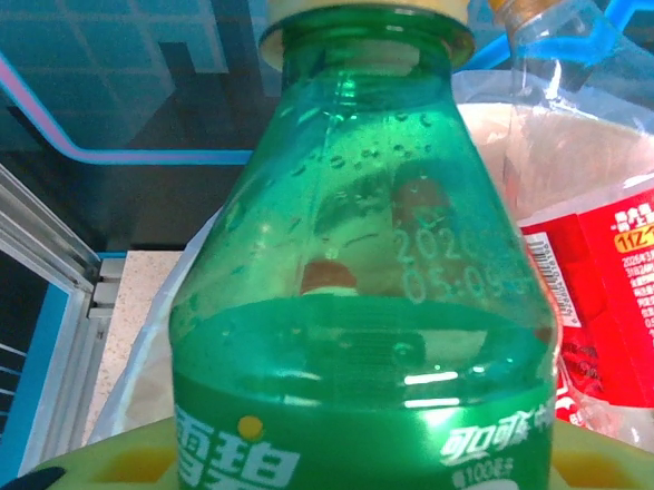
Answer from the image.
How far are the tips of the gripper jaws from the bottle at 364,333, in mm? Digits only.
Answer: 51
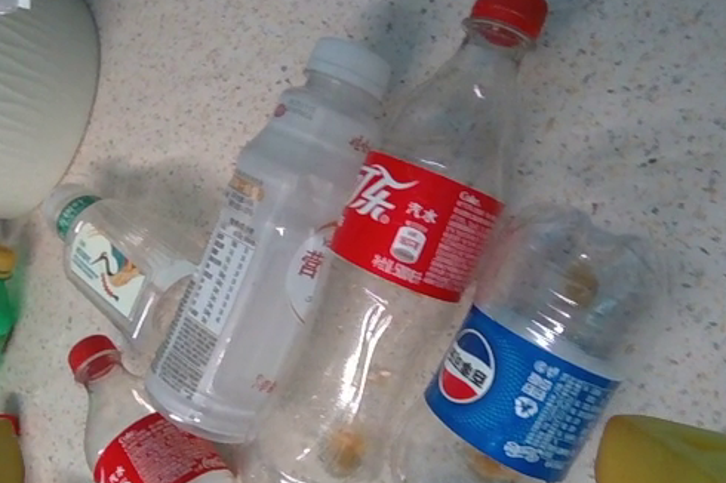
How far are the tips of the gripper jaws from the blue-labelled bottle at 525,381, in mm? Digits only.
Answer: 123
